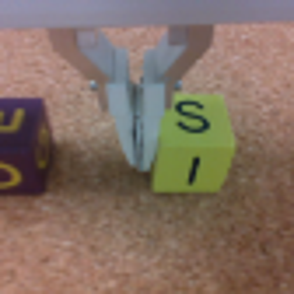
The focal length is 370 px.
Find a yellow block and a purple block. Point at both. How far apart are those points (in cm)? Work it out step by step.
Yellow block: pixel (197, 145), depth ≈ 15.0 cm
Purple block: pixel (26, 141), depth ≈ 15.8 cm
Difference in the image plane ≈ 7.2 cm
Depth difference = 15.8 - 15.0 = 0.8 cm
Straight-line distance = sqrt(difference in the image plane^2 + depth difference^2) = sqrt(7.2^2 + 0.8^2) = 7.2 cm
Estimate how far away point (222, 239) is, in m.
0.166
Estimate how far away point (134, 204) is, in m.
0.177
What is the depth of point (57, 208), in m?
0.175
